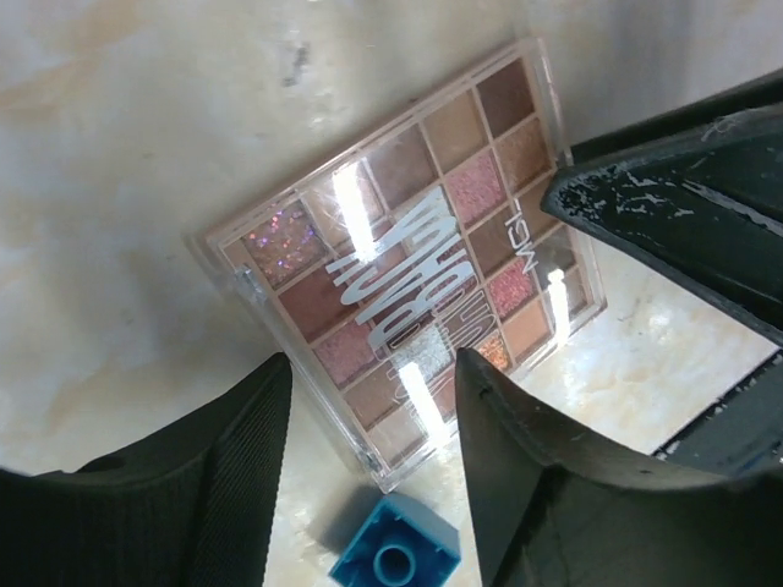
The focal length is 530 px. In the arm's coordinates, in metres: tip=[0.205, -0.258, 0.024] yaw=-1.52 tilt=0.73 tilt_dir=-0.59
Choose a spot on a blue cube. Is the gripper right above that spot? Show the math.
Blue cube: pixel (400, 553)
Going straight down, the gripper lands at: (351, 346)
Error right in the picture ~ 0.011 m
Error up in the picture ~ -0.072 m
Picture right, in the arm's axes = (cos(yaw), sin(yaw)) = (cos(-1.52), sin(-1.52)) = (0.051, -0.999)
Picture up, in the arm's axes = (-sin(yaw), cos(yaw)) = (0.999, 0.051)
Move = error right * picture right + error up * picture up = 0.011 * (0.051, -0.999) + (-0.072) * (0.999, 0.051) = (-0.071, -0.015) m
New position = tip + move = (0.205, -0.258) + (-0.071, -0.015) = (0.134, -0.273) m
Distance to move = sqrt((-0.071)**2 + (-0.015)**2) = 0.073 m
Lined up (within 0.02 m)? 0.073 >= 0.02, so no
